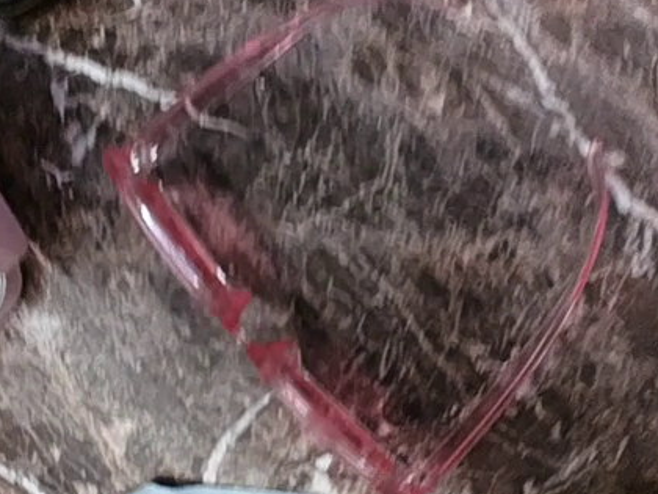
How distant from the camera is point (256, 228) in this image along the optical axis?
0.637 ft

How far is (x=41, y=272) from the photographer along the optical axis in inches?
7.65

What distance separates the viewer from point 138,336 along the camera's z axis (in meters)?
0.190

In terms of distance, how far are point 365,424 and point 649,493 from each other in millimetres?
123

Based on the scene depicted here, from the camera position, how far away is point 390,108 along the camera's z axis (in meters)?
0.199

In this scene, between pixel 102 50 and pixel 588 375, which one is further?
pixel 102 50

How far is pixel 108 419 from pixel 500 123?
18.8 centimetres

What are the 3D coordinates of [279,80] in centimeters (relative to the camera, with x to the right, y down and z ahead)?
(-1.9, -6.5, 20.2)

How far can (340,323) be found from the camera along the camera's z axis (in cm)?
18.8

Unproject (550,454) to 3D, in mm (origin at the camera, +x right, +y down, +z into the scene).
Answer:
(84, 75, 179)

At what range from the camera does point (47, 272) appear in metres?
0.194

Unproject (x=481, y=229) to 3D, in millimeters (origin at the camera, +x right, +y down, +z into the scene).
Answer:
(56, -7, 192)

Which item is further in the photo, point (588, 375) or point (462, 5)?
point (462, 5)

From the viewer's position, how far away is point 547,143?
19.6cm

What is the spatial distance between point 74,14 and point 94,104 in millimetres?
51

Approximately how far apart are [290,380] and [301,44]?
5.09 inches

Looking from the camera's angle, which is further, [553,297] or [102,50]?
[102,50]

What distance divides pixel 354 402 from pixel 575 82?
15.4 cm

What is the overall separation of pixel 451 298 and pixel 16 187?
18.2 centimetres

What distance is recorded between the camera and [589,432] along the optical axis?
18.0 cm

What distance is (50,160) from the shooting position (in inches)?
7.92
